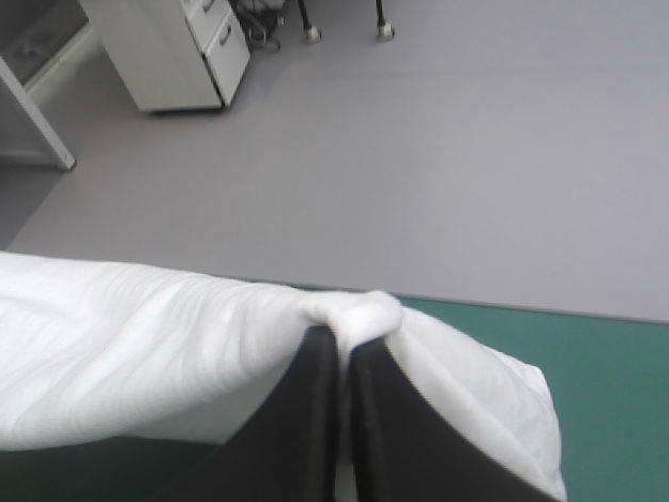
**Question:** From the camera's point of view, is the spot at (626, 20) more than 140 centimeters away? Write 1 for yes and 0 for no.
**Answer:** 1

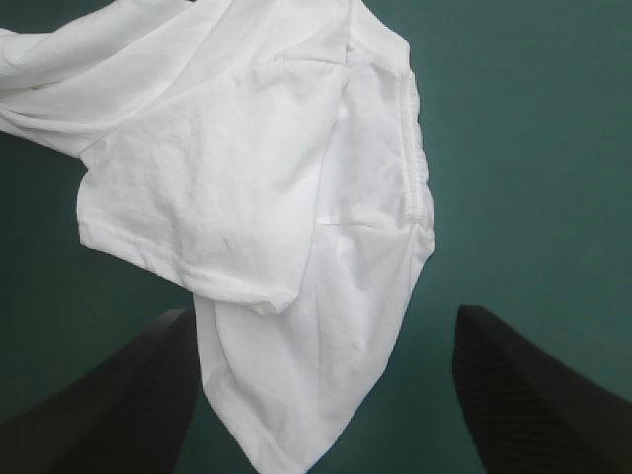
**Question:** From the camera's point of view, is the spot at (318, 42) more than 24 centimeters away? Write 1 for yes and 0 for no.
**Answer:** 1

